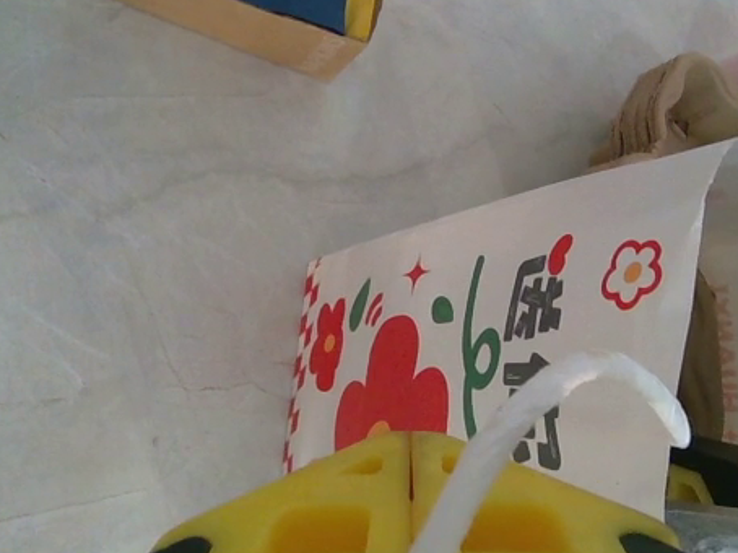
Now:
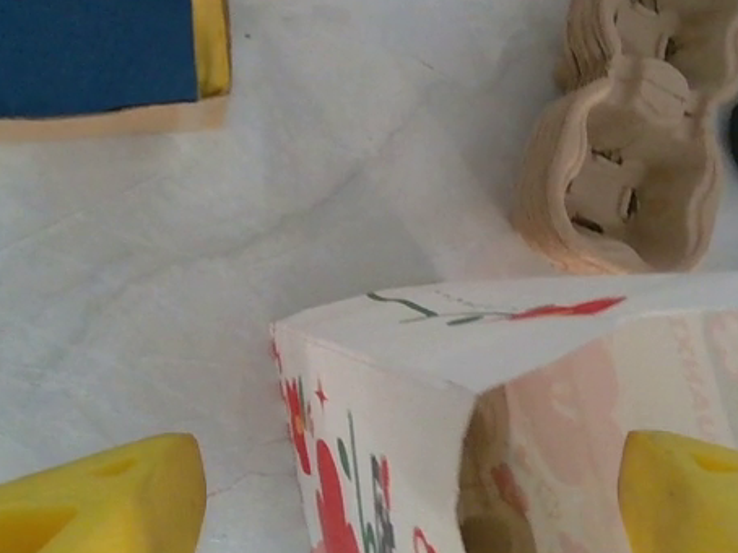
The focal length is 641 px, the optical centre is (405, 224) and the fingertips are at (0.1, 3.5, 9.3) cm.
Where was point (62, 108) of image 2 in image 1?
out of view
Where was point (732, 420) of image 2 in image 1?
out of view
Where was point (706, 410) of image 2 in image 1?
[731, 363]
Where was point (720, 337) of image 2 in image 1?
out of view
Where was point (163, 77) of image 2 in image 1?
[321, 10]
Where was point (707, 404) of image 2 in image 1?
[734, 357]
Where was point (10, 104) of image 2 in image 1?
out of view
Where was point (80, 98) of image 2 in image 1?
out of view
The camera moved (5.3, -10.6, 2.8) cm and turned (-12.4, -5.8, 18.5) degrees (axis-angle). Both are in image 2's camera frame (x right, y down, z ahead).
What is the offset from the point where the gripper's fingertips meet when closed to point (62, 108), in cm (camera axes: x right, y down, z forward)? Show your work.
In image 1: out of view, so can't triangulate
Depth by eye ~ 27.8 cm
Right of the camera = (x - centre x) * depth / focal length = (62 - 405) * 27.8 / 641 = -14.9 cm
Down from the camera = (y - centre y) * depth / focal length = (108 - 224) * 27.8 / 641 = -5.0 cm
From the fingertips = (right, down, depth) - fingertips = (-14.9, -5.0, 27.8) - (0.1, 3.5, 9.3) = (-15.0, -8.5, 18.5) cm
Between the fingers? no
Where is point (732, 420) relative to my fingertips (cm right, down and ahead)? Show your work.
In image 1: out of view, so can't triangulate
Depth by eye ~ 19.8 cm
Right of the camera = (x - centre x) * depth / focal length = (732 - 405) * 19.8 / 641 = 10.1 cm
Down from the camera = (y - centre y) * depth / focal length = (420 - 224) * 19.8 / 641 = 6.1 cm
From the fingertips = (right, down, depth) - fingertips = (10.1, 6.1, 19.8) - (0.1, 3.5, 9.3) = (10.0, 2.6, 10.5) cm
Between the fingers? no
